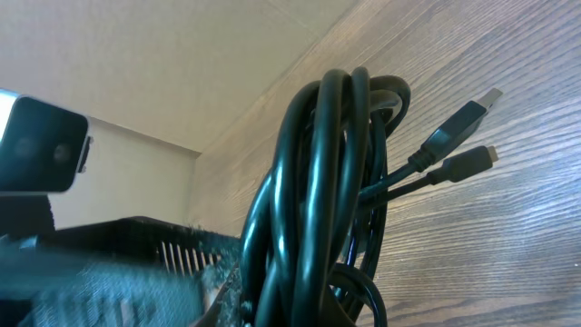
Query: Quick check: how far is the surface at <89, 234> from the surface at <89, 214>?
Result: 36.4 in
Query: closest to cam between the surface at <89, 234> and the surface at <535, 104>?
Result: the surface at <89, 234>
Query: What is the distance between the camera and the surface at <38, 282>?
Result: 3.4 in
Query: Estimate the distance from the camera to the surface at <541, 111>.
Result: 11.2 in
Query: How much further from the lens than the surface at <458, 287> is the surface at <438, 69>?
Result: 3.5 in
